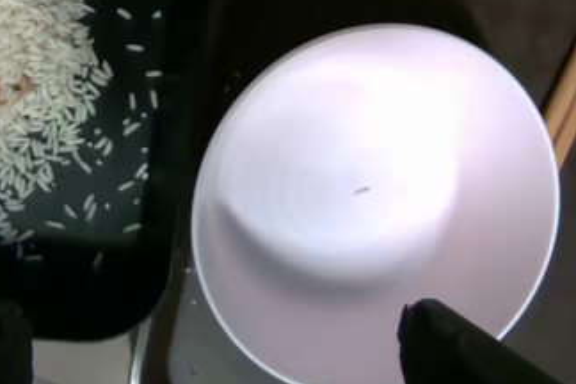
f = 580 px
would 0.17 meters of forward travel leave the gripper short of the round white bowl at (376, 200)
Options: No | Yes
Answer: No
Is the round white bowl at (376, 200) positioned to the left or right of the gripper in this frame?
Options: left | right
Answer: right
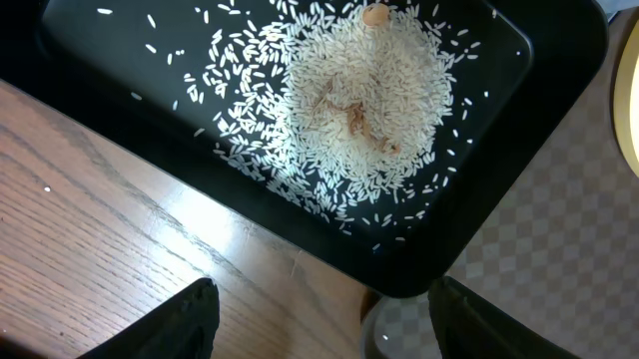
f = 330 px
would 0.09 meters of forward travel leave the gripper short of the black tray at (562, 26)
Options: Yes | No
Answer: Yes
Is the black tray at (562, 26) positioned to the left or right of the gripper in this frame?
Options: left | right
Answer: right
